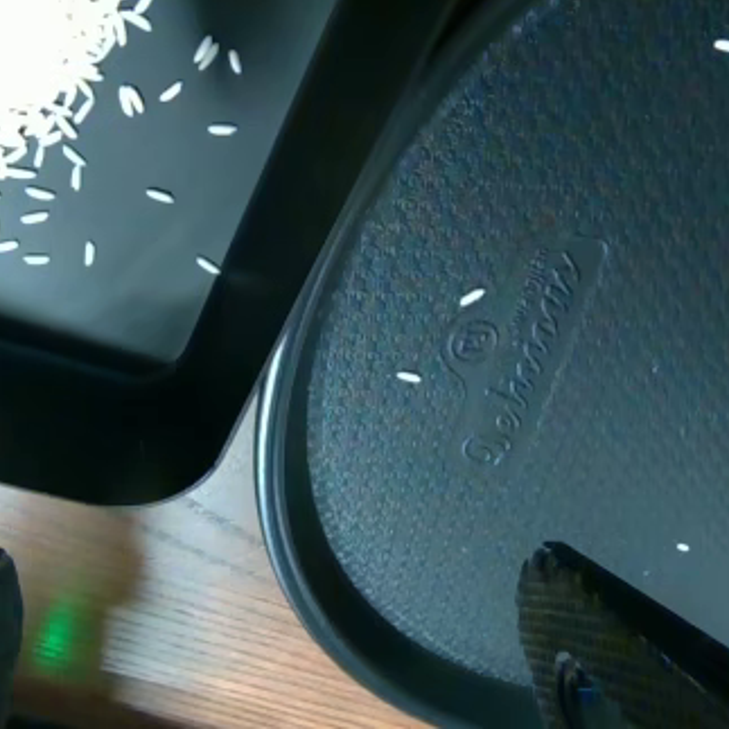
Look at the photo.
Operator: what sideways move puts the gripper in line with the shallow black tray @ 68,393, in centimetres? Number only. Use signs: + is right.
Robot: -5.5
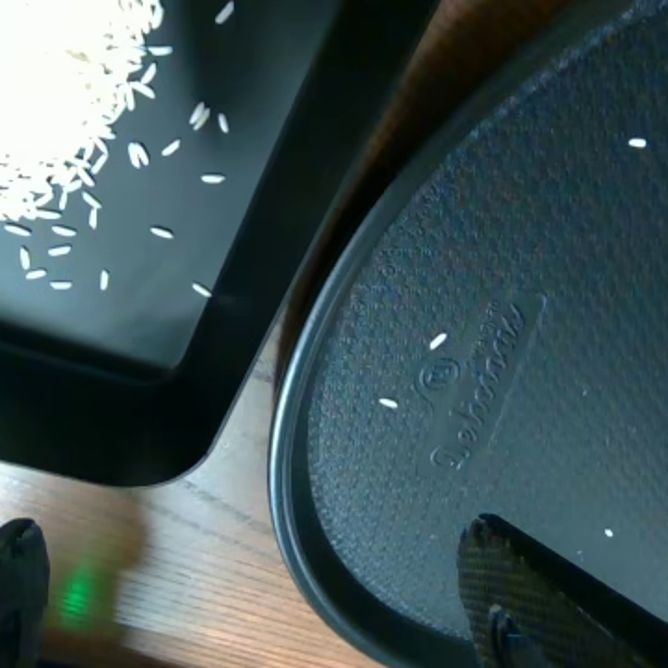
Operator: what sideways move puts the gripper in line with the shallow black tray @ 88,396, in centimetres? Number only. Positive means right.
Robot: -5.5
